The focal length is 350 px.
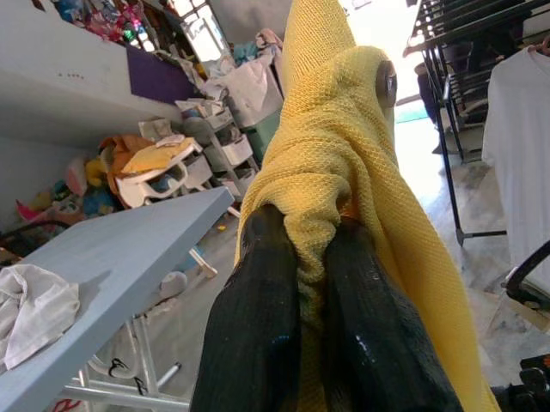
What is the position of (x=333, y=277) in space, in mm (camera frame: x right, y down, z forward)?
(10, 14, 66)

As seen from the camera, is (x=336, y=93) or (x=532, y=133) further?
(x=532, y=133)

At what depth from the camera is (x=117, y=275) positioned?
69.0 cm

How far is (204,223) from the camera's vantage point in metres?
0.82

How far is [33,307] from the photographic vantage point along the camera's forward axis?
0.57m

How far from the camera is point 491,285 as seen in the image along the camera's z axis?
1.19 metres

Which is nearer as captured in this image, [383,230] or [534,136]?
[383,230]

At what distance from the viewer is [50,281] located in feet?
2.05

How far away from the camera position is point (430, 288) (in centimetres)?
9.1

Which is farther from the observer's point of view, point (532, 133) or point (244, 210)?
point (532, 133)

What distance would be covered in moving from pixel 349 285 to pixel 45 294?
69.9cm

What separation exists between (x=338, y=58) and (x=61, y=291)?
2.249 feet

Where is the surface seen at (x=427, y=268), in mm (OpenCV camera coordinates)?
(38, 17, 90)

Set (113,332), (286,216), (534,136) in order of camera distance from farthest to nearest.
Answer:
(534,136) > (113,332) > (286,216)

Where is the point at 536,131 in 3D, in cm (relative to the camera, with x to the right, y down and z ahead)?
(63.7, -18.0, 86.3)

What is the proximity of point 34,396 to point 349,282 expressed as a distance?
59.9 centimetres

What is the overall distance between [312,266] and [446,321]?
0.05 metres

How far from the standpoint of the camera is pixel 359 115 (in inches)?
3.65

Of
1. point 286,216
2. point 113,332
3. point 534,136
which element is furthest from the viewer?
point 534,136

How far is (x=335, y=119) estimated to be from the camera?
88mm

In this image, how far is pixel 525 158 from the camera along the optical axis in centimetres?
89.6

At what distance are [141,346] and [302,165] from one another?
0.91 meters

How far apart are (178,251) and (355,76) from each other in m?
0.70
